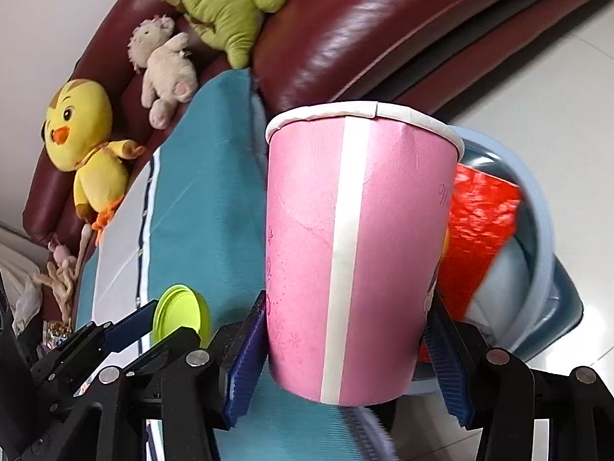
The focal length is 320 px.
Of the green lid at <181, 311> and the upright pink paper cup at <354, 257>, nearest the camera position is the upright pink paper cup.
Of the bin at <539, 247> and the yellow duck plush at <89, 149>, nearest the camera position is the bin.
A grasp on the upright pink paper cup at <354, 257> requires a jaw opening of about 5.3 cm.
